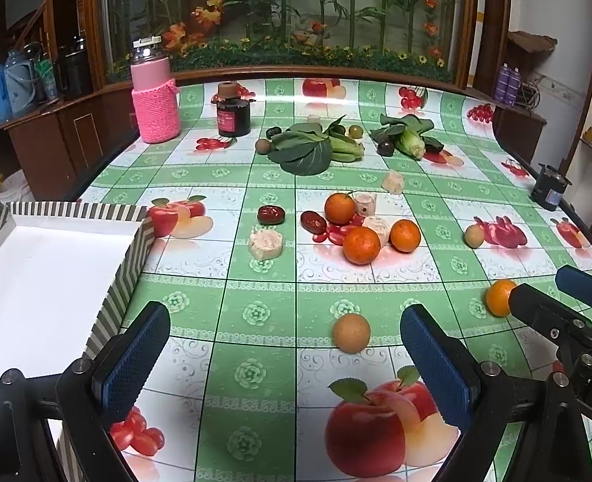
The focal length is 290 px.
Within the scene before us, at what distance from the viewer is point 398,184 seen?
1.093 ft

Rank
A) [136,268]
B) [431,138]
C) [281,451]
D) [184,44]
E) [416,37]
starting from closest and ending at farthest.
[281,451]
[136,268]
[431,138]
[184,44]
[416,37]

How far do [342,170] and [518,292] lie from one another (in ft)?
0.959

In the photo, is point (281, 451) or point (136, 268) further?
point (136, 268)

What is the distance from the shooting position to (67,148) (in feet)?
3.384

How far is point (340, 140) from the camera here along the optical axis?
39.5 centimetres

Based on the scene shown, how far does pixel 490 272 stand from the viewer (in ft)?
0.828

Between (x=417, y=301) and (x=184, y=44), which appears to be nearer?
(x=417, y=301)

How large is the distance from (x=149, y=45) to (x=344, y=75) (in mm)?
932

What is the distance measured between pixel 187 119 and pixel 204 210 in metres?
0.333

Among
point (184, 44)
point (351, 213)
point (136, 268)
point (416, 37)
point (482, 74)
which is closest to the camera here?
point (136, 268)

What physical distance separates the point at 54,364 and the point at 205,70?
120.8 cm

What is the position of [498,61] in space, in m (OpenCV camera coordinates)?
(1.105, -0.943, 1.054)

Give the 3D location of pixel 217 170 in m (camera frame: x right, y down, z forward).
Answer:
(-0.105, -0.094, 0.371)

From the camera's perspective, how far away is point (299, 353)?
0.626 ft

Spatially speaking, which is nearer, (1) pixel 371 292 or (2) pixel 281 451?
(2) pixel 281 451

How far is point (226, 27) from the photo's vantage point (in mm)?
995

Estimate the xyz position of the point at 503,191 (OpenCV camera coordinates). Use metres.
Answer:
(0.337, -0.076, 0.379)

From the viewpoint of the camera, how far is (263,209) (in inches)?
11.10

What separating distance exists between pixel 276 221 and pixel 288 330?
0.388ft

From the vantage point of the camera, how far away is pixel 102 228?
0.841 ft

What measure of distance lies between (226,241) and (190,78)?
3.525ft

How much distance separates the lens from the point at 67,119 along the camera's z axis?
956 millimetres
